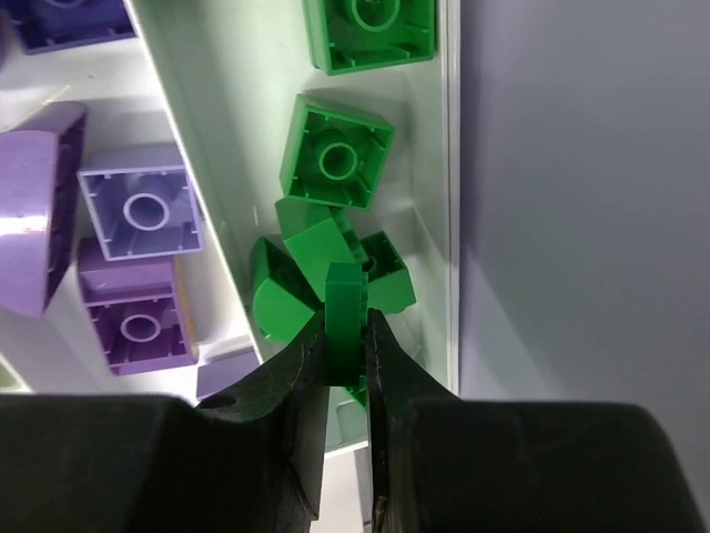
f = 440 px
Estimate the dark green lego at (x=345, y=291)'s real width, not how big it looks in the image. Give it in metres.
0.011 metres.
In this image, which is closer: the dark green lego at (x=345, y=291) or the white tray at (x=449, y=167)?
The dark green lego.
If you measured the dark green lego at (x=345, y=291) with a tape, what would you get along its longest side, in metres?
0.036 metres.
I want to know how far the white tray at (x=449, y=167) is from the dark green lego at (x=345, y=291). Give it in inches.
2.2 inches.
